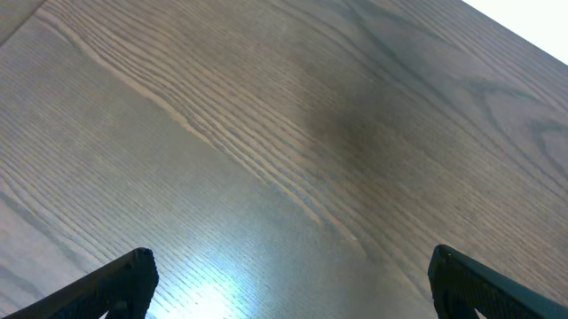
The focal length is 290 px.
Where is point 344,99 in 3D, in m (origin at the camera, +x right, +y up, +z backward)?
(0.072, 0.074, -0.353)

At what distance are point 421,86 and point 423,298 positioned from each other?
251 millimetres

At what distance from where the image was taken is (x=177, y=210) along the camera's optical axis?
32.3 cm

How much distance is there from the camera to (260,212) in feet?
1.072

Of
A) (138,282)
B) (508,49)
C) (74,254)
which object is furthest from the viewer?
(508,49)

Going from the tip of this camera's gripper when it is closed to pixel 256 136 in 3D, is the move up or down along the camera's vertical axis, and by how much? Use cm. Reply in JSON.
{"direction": "up", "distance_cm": 6.1}

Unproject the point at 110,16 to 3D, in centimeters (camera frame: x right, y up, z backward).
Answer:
(-22.0, 18.1, -35.8)

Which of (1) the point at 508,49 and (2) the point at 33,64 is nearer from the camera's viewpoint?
(2) the point at 33,64

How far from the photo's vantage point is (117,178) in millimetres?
325

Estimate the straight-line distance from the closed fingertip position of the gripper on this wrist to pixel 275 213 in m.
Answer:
0.234

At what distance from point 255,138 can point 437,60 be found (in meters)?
0.254

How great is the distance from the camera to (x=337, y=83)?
356 millimetres

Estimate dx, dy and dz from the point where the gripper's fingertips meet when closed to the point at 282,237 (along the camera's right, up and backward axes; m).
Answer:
(-0.003, -0.053, -0.228)

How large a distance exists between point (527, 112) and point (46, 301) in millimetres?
472

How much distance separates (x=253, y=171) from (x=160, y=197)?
109mm

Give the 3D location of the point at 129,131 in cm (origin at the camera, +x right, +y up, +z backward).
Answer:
(-18.3, 3.3, -33.5)

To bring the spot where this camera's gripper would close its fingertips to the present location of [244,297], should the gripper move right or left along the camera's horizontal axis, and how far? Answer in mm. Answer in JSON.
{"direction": "left", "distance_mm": 44}

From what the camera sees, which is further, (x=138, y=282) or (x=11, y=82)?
(x=11, y=82)

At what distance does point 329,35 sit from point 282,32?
60 mm

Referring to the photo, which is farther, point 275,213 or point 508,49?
point 508,49

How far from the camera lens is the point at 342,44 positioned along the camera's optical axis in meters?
0.364

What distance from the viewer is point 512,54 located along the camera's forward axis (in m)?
0.371

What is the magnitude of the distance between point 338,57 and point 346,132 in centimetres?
9.8

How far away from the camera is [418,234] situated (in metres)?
0.330

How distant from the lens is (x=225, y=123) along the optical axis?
342 mm

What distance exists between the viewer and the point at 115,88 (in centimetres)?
34.3

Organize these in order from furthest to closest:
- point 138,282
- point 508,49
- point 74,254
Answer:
point 508,49, point 74,254, point 138,282
